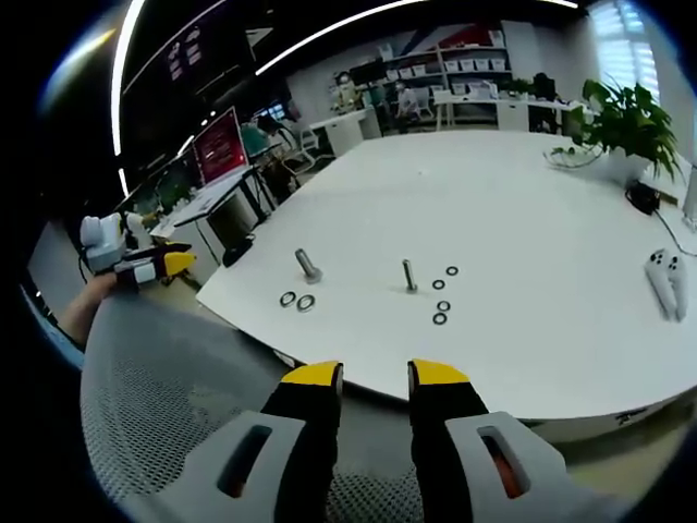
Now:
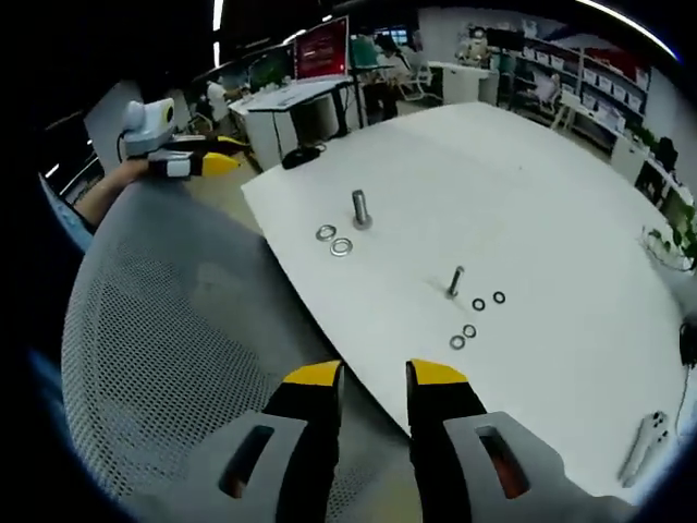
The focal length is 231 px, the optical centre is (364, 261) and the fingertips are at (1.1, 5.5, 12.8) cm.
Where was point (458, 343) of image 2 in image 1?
[440, 319]
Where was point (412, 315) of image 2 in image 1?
[389, 320]
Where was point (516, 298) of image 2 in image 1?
[469, 264]
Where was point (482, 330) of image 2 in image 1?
[454, 301]
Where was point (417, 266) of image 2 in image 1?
[374, 284]
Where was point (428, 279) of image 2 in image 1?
[388, 288]
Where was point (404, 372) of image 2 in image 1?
[407, 370]
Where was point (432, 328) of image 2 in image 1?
[410, 320]
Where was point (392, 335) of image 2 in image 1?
[382, 343]
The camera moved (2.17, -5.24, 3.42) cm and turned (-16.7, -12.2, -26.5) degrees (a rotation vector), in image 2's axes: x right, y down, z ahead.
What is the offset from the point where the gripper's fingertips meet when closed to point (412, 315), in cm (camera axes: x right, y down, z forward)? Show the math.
Match in image 1: (389, 320)
Lens distortion: small
Corrected for the turn = (389, 320) rotated by (16.7, 12.2, 26.5) degrees = (423, 271)
Shift in y = 271 - 315 = -44 px
Pixels from centre = 271 - 261 = 10 px
Depth = (focal length × move down - pixels from centre × move ahead) / shift = (231 × (-5.24) - 10 × 3.42) / (-44) = (-1210.44 - 34.2) / (-44) = -1244.64 / (-44) = 28.3 cm
Right of the camera ≈ 6.0 cm
Down from the camera ≈ 6.9 cm
From the fingertips = (right, down, depth) - fingertips = (6.0, 6.9, 28.3) - (1.1, 5.5, 12.8) = (4.9, 1.4, 15.5) cm
Between the fingers? no
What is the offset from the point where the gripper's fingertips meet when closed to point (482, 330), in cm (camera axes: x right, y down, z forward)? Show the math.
Match in image 1: (454, 301)
Lens distortion: too large to triangulate
Depth ≈ 25.8 cm
Right of the camera ≈ 15.1 cm
Down from the camera ≈ 8.9 cm
From the fingertips = (right, down, depth) - fingertips = (15.1, 8.9, 25.8) - (1.1, 5.5, 12.8) = (14.0, 3.4, 13.0) cm
Between the fingers? no
